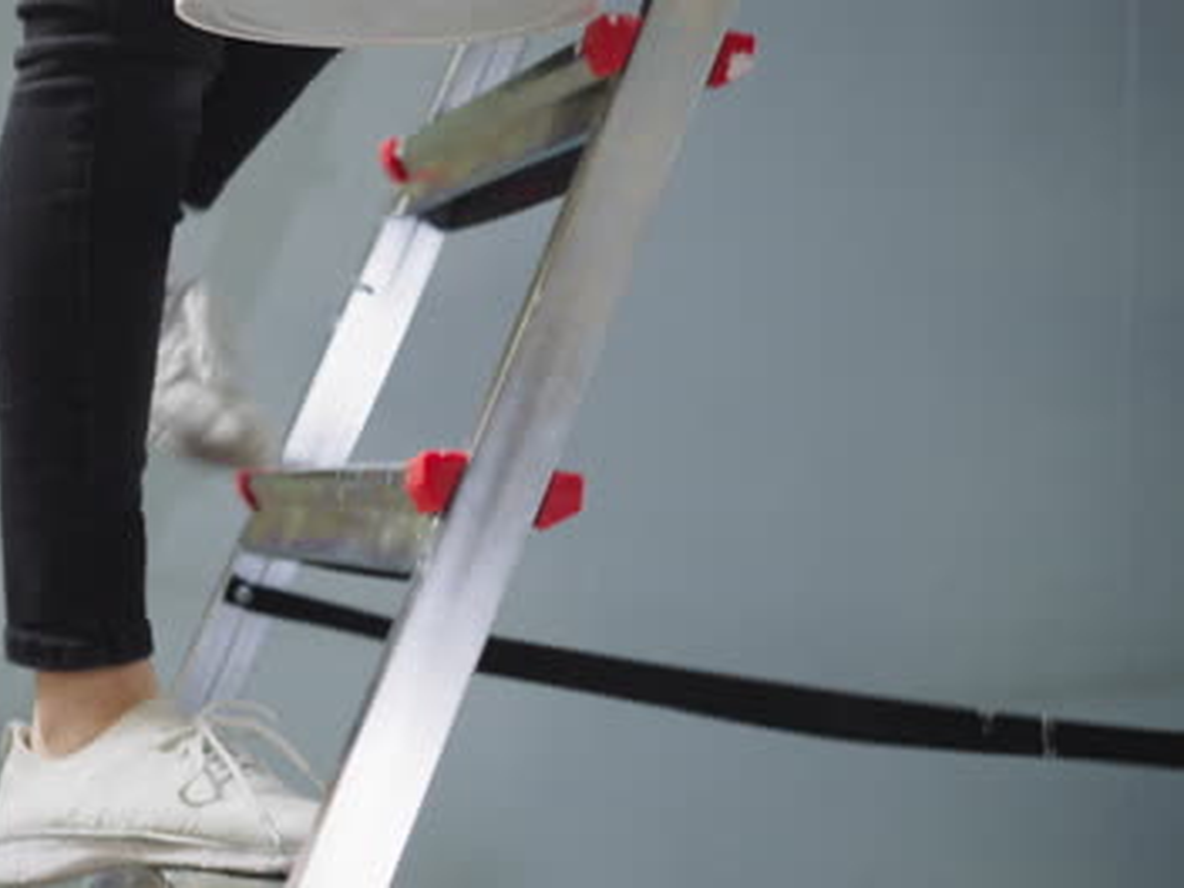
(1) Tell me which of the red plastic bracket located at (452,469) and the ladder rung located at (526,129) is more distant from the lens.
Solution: the ladder rung
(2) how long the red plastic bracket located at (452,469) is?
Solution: 0.3 feet
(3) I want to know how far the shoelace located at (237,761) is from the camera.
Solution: 4.2 feet
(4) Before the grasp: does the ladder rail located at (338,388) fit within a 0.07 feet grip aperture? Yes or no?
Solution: no
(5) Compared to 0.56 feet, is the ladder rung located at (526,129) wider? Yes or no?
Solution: no
